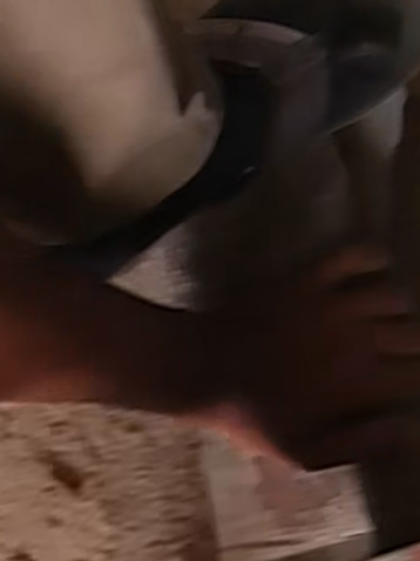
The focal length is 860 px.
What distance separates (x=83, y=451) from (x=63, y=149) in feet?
0.95

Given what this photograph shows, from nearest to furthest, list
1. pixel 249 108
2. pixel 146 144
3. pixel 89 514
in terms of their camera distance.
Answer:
1. pixel 146 144
2. pixel 249 108
3. pixel 89 514

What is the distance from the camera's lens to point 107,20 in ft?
0.97

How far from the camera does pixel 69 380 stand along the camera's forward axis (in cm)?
37.0

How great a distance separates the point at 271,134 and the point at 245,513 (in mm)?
206

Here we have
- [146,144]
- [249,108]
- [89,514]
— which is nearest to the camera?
[146,144]

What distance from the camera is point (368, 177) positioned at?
50.7 centimetres

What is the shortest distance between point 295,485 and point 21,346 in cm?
20.9

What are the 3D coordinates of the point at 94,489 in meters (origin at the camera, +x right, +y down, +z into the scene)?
(-0.073, 0.131, 0.586)

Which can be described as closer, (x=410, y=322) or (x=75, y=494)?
(x=410, y=322)

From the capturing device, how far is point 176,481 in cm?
58.4

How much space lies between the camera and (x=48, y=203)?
37.4 centimetres

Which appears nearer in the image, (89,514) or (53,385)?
(53,385)

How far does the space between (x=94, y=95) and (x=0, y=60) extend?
38 mm

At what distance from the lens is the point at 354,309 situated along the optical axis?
0.46 meters

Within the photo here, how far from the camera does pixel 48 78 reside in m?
0.32

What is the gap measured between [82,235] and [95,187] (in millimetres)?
44

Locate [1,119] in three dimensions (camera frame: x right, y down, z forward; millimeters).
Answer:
(-80, -62, 330)

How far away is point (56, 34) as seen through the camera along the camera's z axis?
0.30 meters

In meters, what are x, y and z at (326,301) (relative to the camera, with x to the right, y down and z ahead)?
(0.063, 0.010, 0.466)

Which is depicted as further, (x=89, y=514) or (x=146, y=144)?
(x=89, y=514)

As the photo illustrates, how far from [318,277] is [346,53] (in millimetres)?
121

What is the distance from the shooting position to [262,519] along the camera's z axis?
19.30 inches
